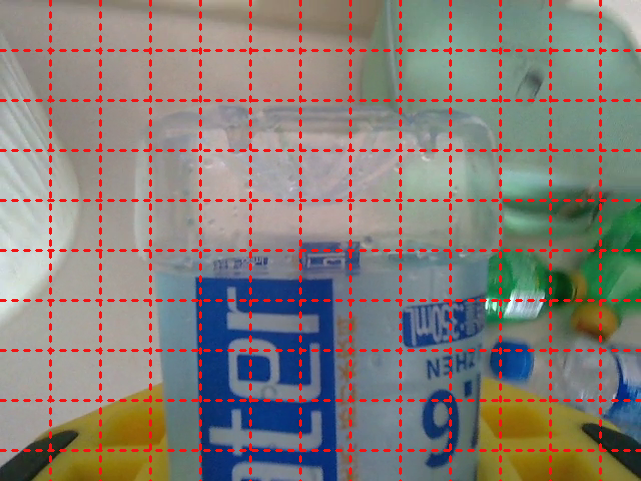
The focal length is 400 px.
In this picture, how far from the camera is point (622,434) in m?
0.061 m.
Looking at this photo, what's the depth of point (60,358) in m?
0.269 m.
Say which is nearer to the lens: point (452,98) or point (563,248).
Point (452,98).
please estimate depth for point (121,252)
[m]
0.307 m.
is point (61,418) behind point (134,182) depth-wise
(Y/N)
N.
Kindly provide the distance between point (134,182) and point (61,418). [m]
0.183 m.
